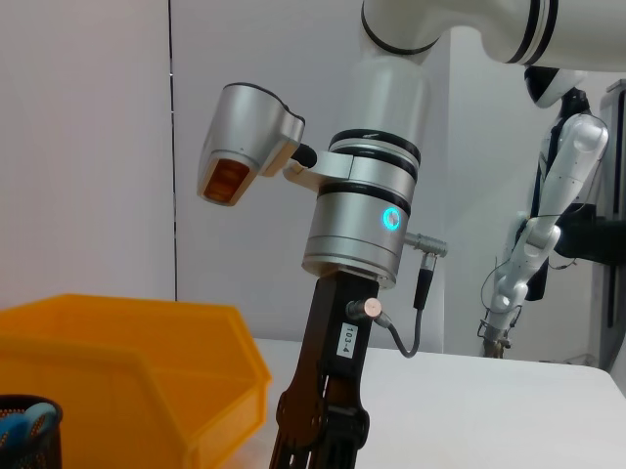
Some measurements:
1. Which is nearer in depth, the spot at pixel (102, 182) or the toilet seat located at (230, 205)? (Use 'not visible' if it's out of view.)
not visible
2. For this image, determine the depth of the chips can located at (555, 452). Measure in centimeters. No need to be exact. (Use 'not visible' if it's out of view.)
not visible
